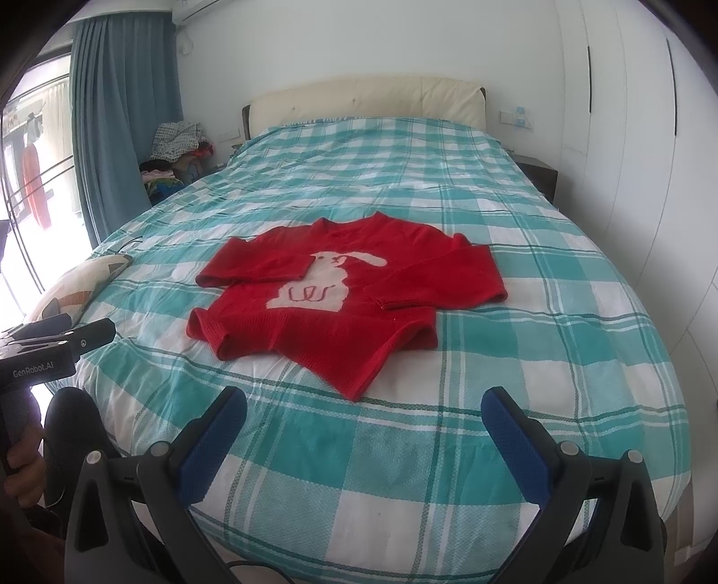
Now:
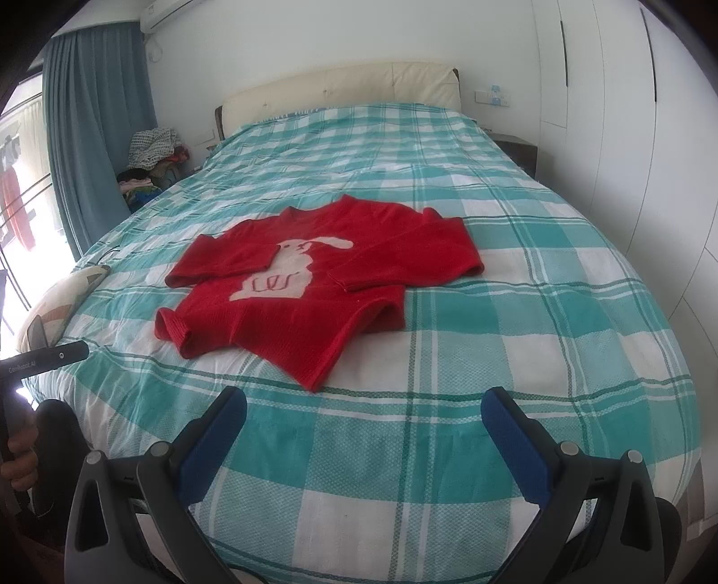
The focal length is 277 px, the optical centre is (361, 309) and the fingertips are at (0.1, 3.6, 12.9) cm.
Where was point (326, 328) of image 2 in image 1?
[365, 344]
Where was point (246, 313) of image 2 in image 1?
[286, 322]
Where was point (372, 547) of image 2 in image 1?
[399, 543]
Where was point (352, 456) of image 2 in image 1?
[387, 461]
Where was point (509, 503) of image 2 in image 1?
[519, 507]
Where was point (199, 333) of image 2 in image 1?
[237, 337]
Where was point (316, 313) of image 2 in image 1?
[355, 328]
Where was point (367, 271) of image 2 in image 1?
[402, 291]
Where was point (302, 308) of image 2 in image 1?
[342, 323]
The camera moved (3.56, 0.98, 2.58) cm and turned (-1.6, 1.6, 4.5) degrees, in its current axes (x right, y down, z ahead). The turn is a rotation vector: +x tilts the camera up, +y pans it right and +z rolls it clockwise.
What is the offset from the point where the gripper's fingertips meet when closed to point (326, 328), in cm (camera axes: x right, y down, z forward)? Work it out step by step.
In image 1: (365, 344)
Lens distortion: small
Without the rotation = (365, 344) rotated by (1.6, -1.6, -4.5) degrees = (360, 336)
Parallax in x = 360 - 326 = 34 px
Pixels from centre = 360 - 361 = -1 px
Depth = (focal length * move right - pixels from centre * move ahead) / parallax = (277 * 3.56 - (-1) * 2.58) / 34 = (986.12 - (-2.58)) / 34 = 988.7 / 34 = 29.1 cm
Right of the camera = (x - centre x) * depth / focal length = (326 - 361) * 29.1 / 277 = -3.7 cm
Down from the camera = (y - centre y) * depth / focal length = (328 - 309) * 29.1 / 277 = 2.0 cm
Offset = (right, down, depth) - fingertips = (-3.7, 2.0, 29.1) - (0.1, 3.6, 12.9) = (-3.8, -1.6, 16.2) cm
If I closed now, would that point be between the fingertips? no
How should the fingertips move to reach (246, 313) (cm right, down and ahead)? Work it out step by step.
In image 1: (286, 322)
Lens distortion: too large to triangulate
Depth by eye ≈ 30.3 cm
Right of the camera ≈ -13.5 cm
Down from the camera ≈ 0.5 cm
Offset = (right, down, depth) - fingertips = (-13.5, 0.5, 30.3) - (0.1, 3.6, 12.9) = (-13.6, -3.1, 17.4) cm
If I closed now, would that point be between the fingertips? no
